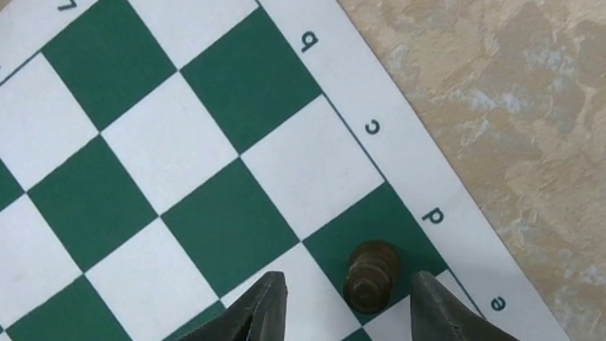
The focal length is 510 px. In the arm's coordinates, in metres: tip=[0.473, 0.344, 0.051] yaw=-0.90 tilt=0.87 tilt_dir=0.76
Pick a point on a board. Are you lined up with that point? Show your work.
Board: at (164, 143)
Going straight down, the gripper lands at: (348, 279)
Gap right in the picture: about -0.069 m
Gap up in the picture: about 0.045 m
Picture right, in the arm's axes = (cos(yaw), sin(yaw)) = (cos(-0.90), sin(-0.90)) = (0.622, -0.783)
Picture up, in the arm's axes = (-sin(yaw), cos(yaw)) = (0.783, 0.622)
Move = gap right * picture right + gap up * picture up = -0.069 * (0.622, -0.783) + 0.045 * (0.783, 0.622) = (-0.008, 0.082) m
Target = tip + move = (0.473, 0.344) + (-0.008, 0.082) = (0.465, 0.426) m
Distance to move = sqrt((-0.008)^2 + 0.082^2) = 0.082 m
Lined up (within 0.02 m)? 0.082 >= 0.02, so no
